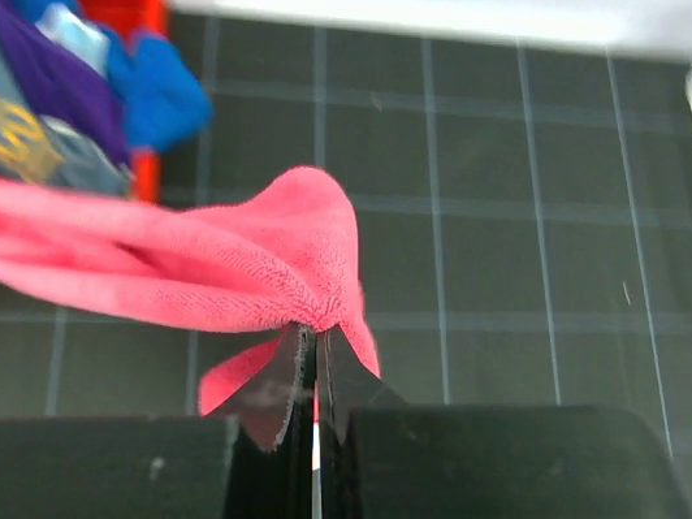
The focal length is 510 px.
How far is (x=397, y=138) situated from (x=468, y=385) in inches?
9.35

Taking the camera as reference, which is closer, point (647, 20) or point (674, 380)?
point (674, 380)

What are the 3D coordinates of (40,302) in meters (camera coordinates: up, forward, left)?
(-0.034, 0.397, 0.245)

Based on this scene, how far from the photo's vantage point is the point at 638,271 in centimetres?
50.4

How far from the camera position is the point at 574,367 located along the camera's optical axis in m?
0.465

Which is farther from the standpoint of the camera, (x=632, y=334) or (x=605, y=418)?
(x=632, y=334)

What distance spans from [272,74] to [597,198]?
13.48 inches

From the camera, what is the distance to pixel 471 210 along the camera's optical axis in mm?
488

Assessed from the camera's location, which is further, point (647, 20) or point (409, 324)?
point (647, 20)

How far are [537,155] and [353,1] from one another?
0.779 feet

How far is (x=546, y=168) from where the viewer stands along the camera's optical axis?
516mm

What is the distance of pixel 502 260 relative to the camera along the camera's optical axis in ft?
1.575

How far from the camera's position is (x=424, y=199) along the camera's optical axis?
0.482 metres

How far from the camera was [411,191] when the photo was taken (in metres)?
0.482

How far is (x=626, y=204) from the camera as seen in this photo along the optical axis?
0.521m

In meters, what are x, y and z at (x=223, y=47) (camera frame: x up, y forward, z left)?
(0.202, 0.485, 0.117)

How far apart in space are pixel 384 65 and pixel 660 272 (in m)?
0.339

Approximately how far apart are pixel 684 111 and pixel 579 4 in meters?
0.169

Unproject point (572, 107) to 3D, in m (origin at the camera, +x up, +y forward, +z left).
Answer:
(0.158, 0.542, -0.236)

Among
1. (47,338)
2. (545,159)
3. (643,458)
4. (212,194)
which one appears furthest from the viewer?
(545,159)

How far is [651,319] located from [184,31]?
52.2 cm

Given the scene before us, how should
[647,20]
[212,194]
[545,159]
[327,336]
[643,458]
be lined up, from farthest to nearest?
[647,20] > [545,159] > [212,194] > [327,336] > [643,458]

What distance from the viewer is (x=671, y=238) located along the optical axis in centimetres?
52.0
